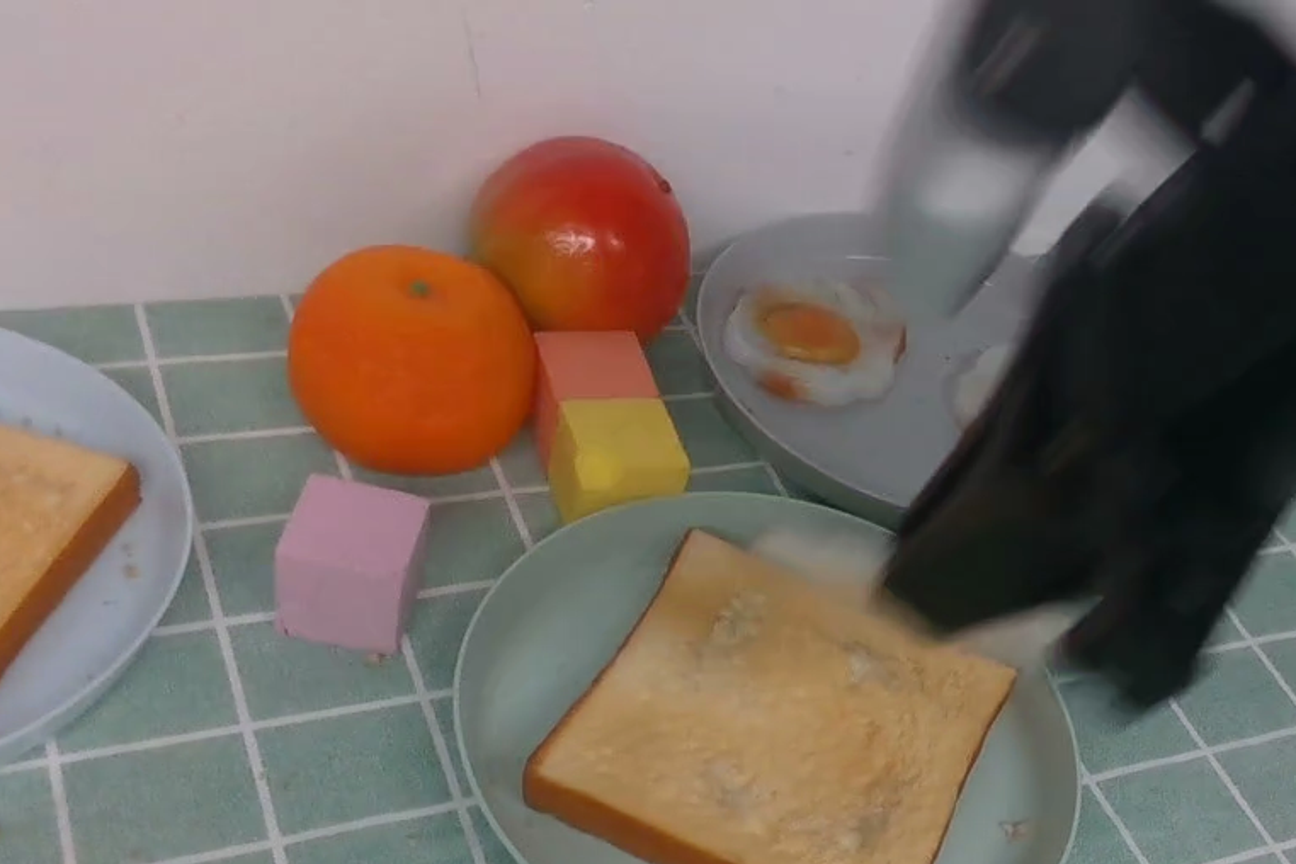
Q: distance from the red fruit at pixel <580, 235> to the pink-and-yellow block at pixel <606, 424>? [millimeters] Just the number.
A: 71
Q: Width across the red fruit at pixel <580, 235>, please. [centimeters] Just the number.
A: 7.6
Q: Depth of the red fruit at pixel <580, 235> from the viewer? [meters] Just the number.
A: 0.515
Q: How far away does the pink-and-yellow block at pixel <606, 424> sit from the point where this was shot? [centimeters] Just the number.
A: 49.2
